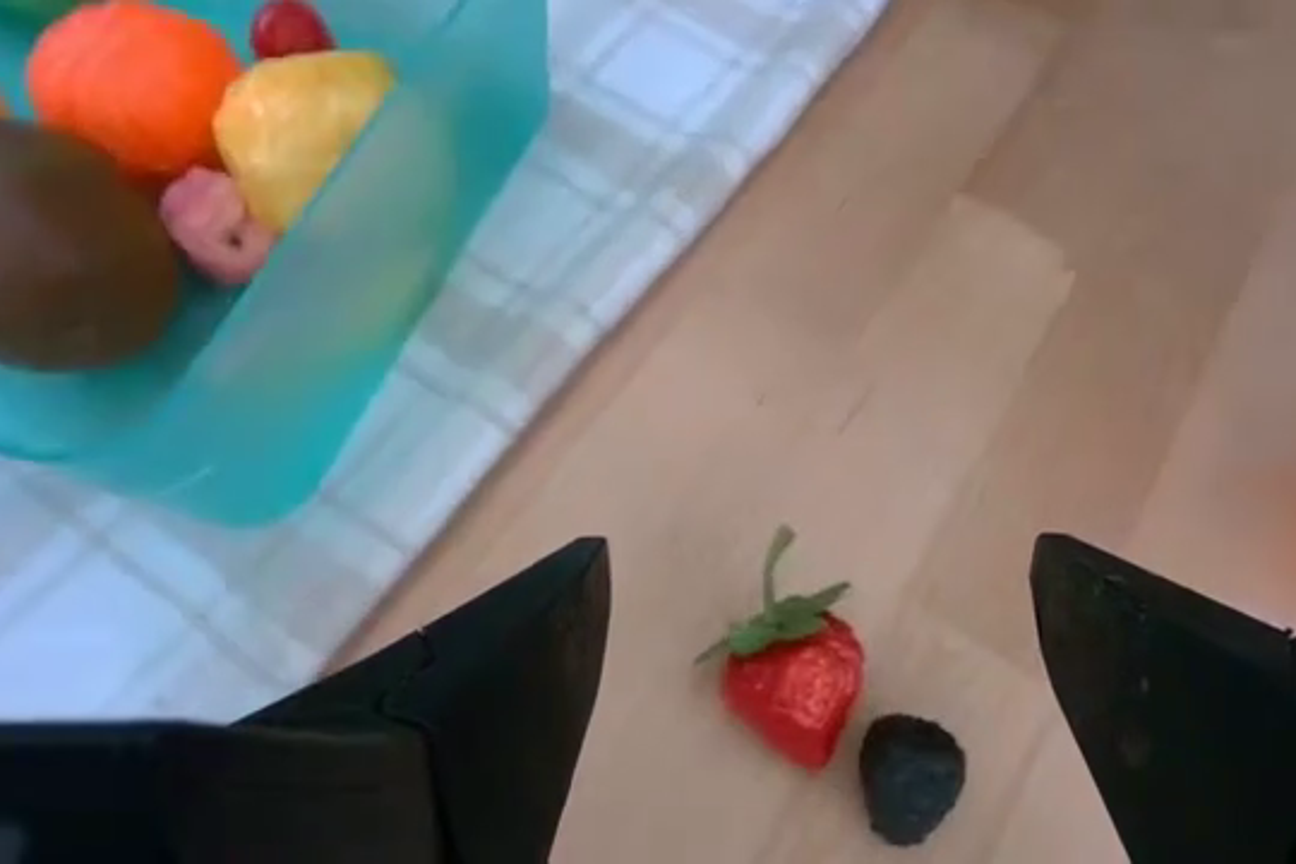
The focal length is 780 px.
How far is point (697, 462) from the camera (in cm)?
21.3
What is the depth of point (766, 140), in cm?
25.0
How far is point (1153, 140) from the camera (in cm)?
27.7
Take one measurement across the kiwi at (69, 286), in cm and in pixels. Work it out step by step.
Actual size ≈ 5.6 cm
Opposite edges: (69, 138), (69, 368)
Size in pixels = 368 − 138 = 230 px
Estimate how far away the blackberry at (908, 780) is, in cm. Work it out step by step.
Actual size ≈ 2.3 cm
Opposite edges: (860, 780), (963, 780)
Size in pixels = 963 − 860 = 103 px
Depth = focal length × actual size ÷ size in pixels = 780 × 2.3 ÷ 103 = 17.4 cm
